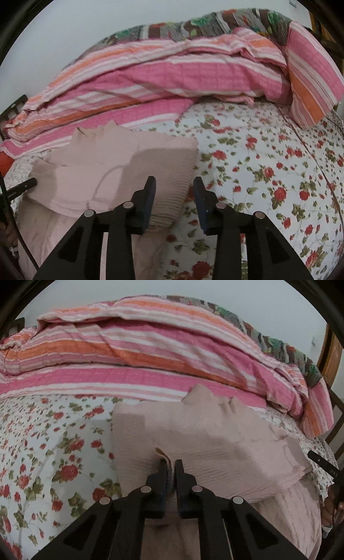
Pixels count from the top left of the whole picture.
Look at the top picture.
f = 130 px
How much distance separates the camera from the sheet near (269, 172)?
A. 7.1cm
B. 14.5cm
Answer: B.
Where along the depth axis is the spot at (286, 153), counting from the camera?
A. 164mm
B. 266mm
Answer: A.
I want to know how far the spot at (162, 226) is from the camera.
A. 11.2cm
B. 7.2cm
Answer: A.
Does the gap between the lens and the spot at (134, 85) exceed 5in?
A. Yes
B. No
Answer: A.
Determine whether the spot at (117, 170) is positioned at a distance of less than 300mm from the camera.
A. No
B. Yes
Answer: B.
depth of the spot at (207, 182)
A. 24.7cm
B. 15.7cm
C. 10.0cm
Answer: B.
